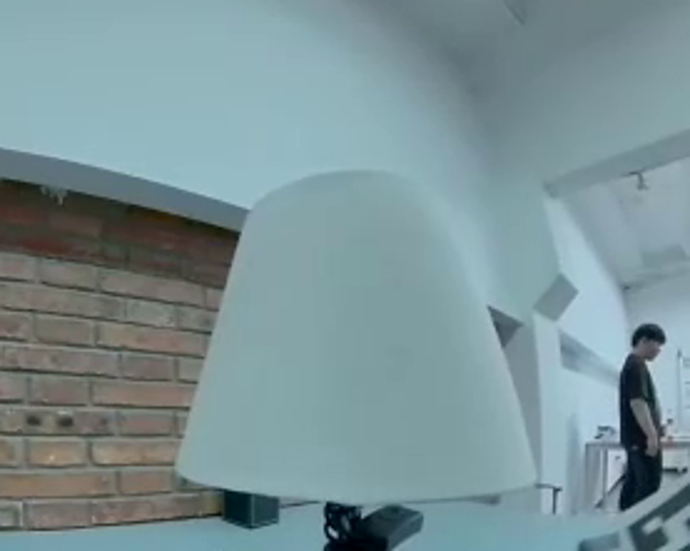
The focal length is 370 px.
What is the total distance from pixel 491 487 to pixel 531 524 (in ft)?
2.779

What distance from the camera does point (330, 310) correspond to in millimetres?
178

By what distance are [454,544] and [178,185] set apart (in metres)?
0.892

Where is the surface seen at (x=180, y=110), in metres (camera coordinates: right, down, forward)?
(-0.342, -0.386, 0.788)

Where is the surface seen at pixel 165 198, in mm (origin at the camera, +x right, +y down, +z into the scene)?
(-361, -176, 737)

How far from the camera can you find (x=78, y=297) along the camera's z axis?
2.031 ft

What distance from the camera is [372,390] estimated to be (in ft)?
0.520

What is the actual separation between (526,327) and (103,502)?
6.240ft

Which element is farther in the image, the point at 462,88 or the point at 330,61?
the point at 462,88

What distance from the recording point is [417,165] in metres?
1.514

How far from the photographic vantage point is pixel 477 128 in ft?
7.453

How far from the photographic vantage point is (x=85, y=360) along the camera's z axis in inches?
23.24

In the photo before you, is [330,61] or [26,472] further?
[330,61]

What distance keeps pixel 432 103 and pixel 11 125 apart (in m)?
1.770

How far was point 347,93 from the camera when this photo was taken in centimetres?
132.6

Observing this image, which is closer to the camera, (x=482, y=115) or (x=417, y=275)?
(x=417, y=275)

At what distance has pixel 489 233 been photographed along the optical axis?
6.165 feet

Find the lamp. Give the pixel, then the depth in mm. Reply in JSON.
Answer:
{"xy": [357, 337], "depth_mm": 171}
